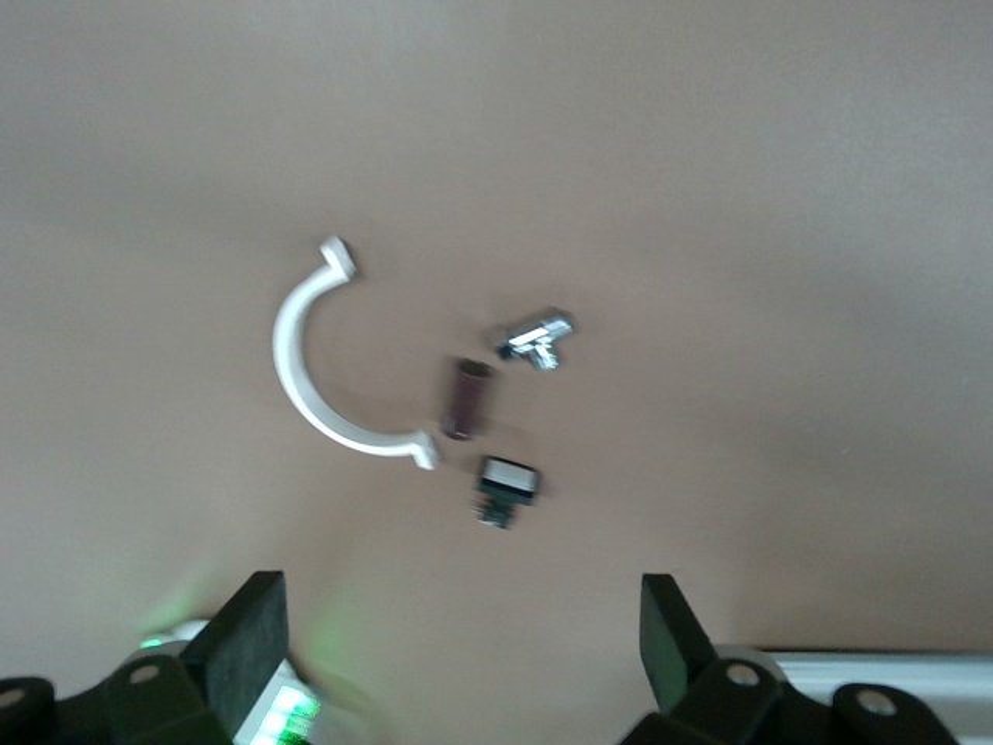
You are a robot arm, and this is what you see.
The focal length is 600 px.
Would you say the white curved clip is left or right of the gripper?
Left.
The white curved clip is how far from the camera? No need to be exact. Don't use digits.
Forty-eight centimetres.
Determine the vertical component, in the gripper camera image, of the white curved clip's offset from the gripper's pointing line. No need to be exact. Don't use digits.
Seven centimetres up.
